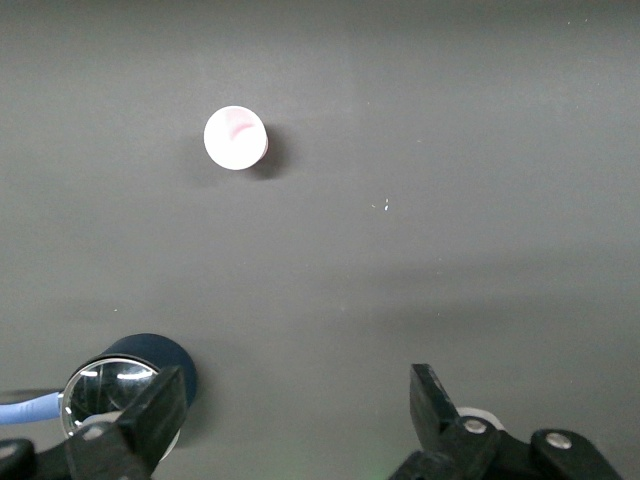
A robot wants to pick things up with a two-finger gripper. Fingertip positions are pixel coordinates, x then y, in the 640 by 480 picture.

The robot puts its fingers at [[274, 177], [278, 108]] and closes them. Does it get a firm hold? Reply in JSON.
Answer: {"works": false, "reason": "slips"}

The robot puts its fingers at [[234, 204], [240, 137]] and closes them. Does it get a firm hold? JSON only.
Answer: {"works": false, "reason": "slips"}

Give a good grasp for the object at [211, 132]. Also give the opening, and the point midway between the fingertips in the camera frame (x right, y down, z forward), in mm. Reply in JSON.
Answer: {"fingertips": [[231, 173], [251, 106]], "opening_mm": 90, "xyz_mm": [-107, -136, 506]}

